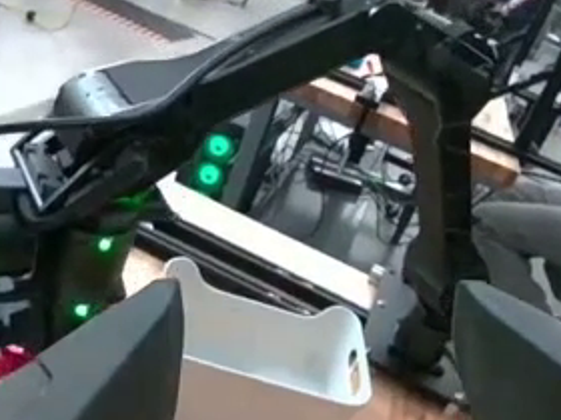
In this picture, how far from the camera is the spot at [11, 213]?
Answer: 0.37 m
Between the spot at [287, 173] and the spot at [199, 19], how far is it?
Answer: 2.88 m
Estimate, in the real 3D scene, the distance from the spot at [55, 65] to the spot at [17, 117].
Answer: 0.76 m
What's the camera depth reading for the spot at [199, 19]?
Answer: 5.16 m
